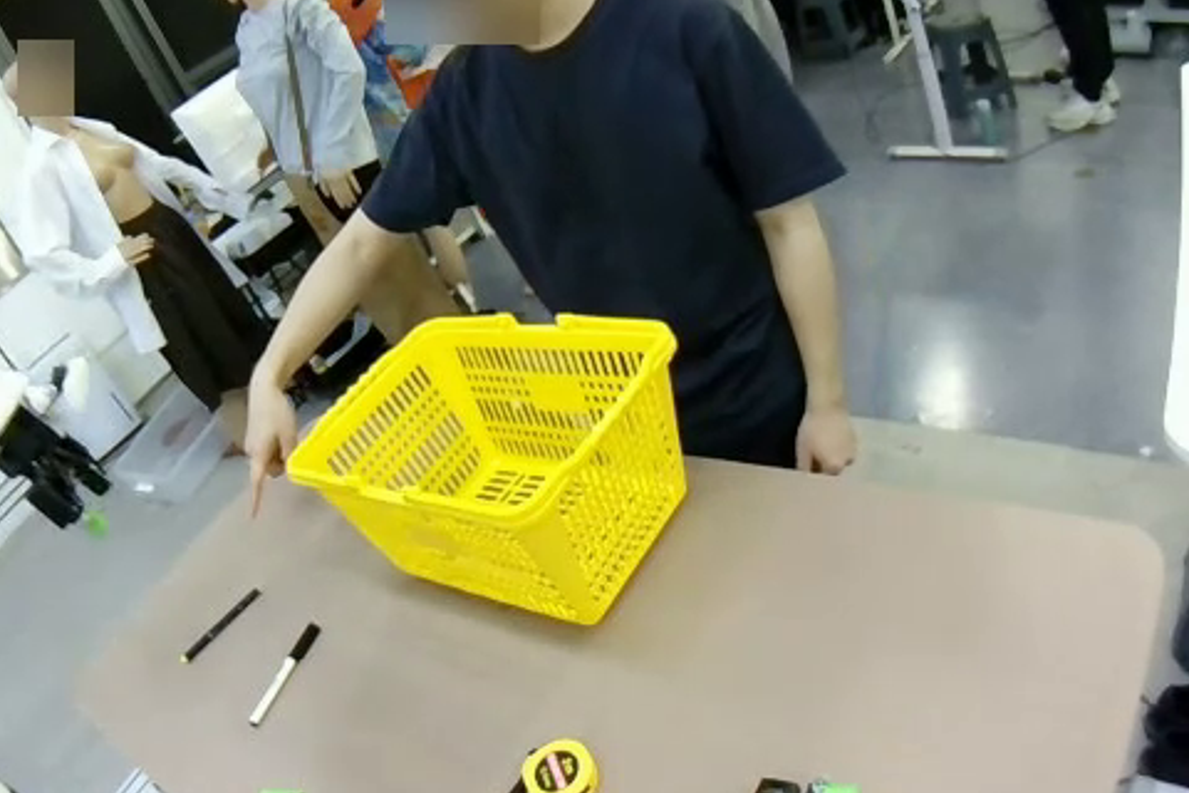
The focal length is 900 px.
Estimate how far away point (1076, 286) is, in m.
2.309
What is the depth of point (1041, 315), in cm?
229.2
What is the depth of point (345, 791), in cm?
80.6
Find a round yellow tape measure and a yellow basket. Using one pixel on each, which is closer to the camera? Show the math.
Round yellow tape measure: at (558, 779), depth: about 70.5 cm
Yellow basket: at (504, 454), depth: about 106.0 cm
Compare the depths: 70.5 < 106.0
Answer: round yellow tape measure
